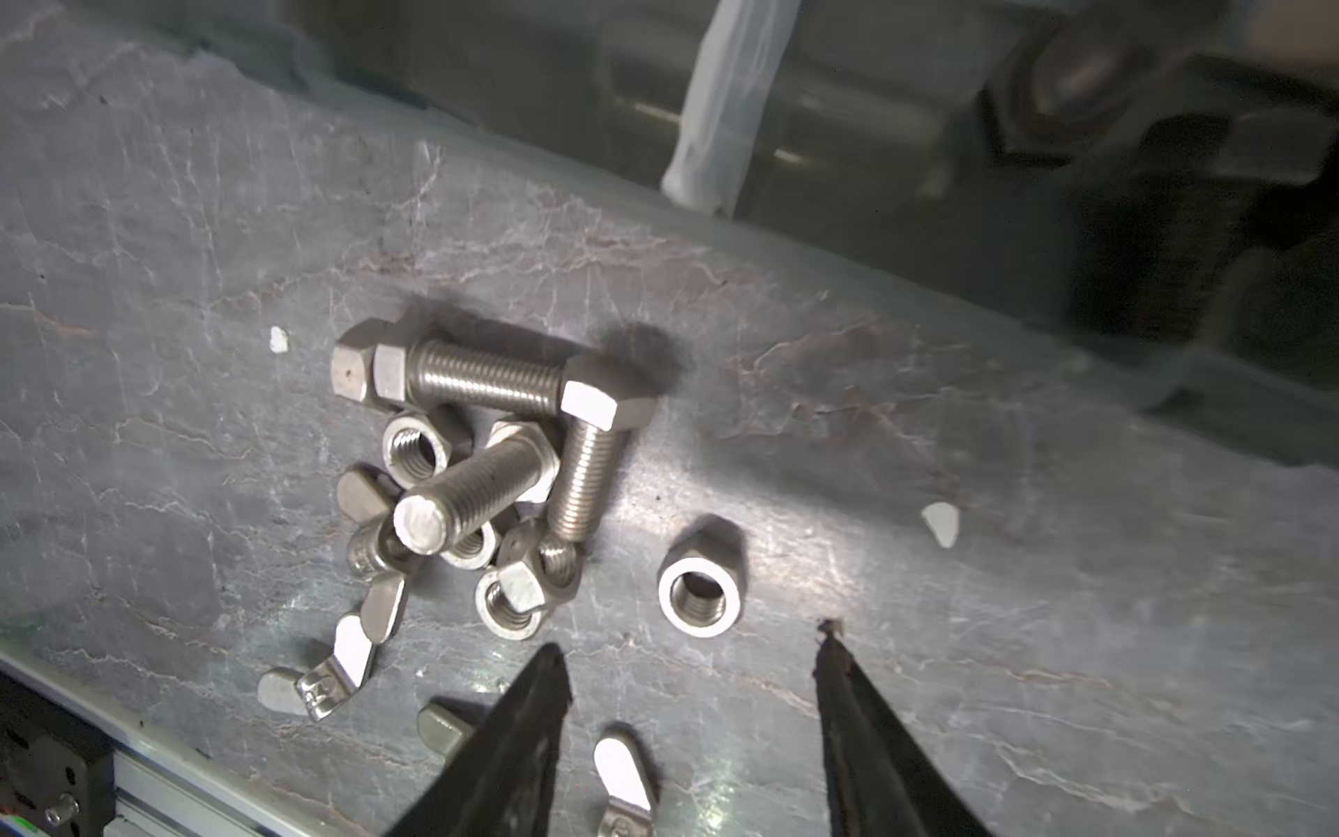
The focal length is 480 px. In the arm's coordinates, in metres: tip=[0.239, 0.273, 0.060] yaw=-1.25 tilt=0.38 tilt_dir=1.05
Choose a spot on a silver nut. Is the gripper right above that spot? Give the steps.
Silver nut: pixel (699, 593)
Spot straight below the gripper: (718, 566)
Error right in the image ≈ -0.008 m
Error up in the image ≈ -0.014 m
Image right, in the arm's axes = (cos(yaw), sin(yaw)) = (cos(-1.25), sin(-1.25)) = (0.315, -0.949)
Image up, in the arm's axes = (-sin(yaw), cos(yaw)) = (0.949, 0.315)
Move = error right × image right + error up × image up = -0.008 × (0.315, -0.949) + (-0.014) × (0.949, 0.315) = (-0.016, 0.003) m
Target = tip + move = (0.239, 0.273) + (-0.016, 0.003) = (0.223, 0.276) m
Distance to move = √((-0.016)² + 0.003²) = 0.016 m
Lined up (within 0.02 m)? 0.016 < 0.02, so yes
